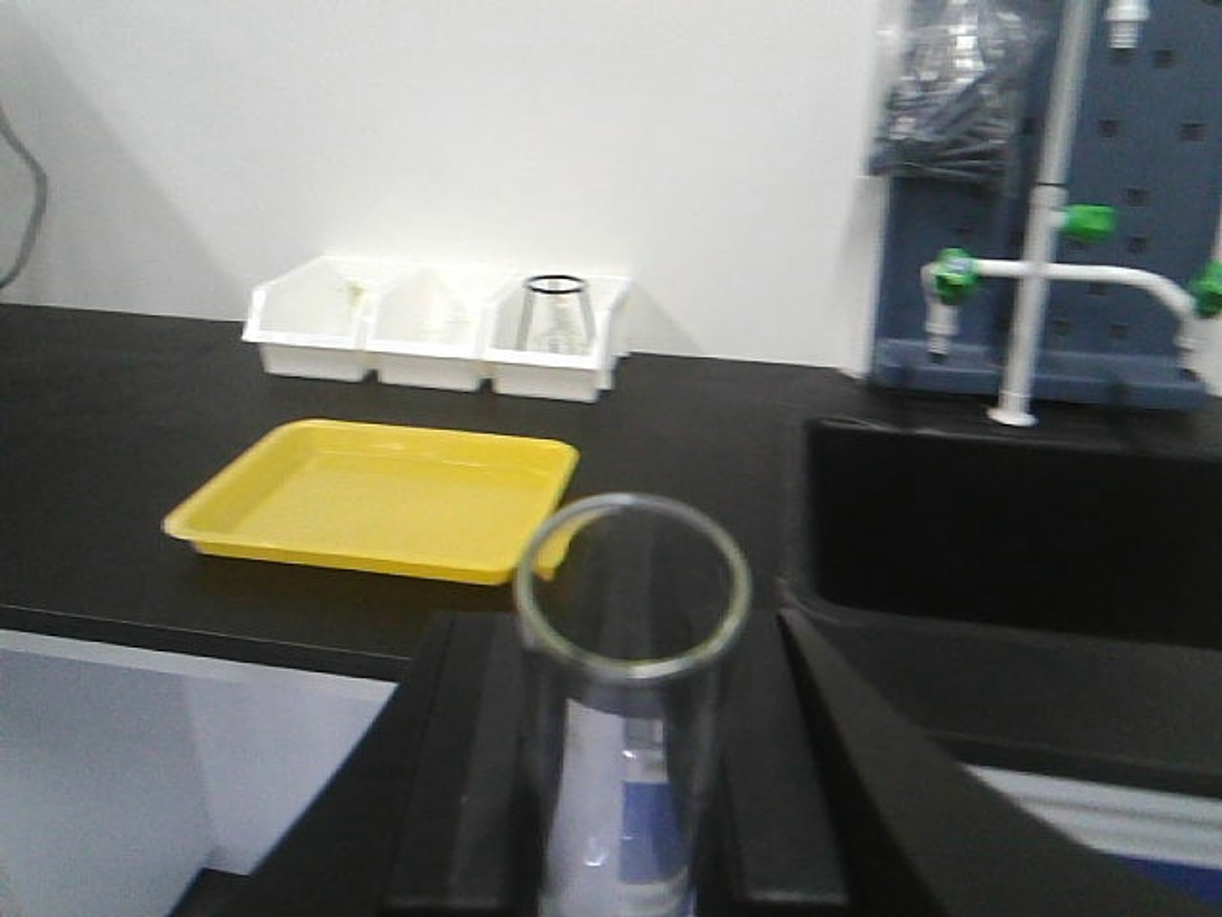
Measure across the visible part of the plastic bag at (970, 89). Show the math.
True span ≈ 14.2 cm
Endpoints: (901, 72), (1021, 102)
Span in pixels = √((1021 − 901)² + (102 − 72)²) = 124 px
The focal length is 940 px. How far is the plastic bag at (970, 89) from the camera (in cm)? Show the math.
Distance from the camera = focal length × true span ÷ span in pixels = 940 × 14.2 ÷ 124 = 107.6 cm
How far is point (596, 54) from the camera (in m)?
1.240
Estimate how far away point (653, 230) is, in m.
1.317
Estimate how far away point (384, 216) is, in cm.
137.8
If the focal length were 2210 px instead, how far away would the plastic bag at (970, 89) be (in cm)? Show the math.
Distance from the camera = focal length × true span ÷ span in pixels = 2210 × 14.2 ÷ 124 = 253.1 cm
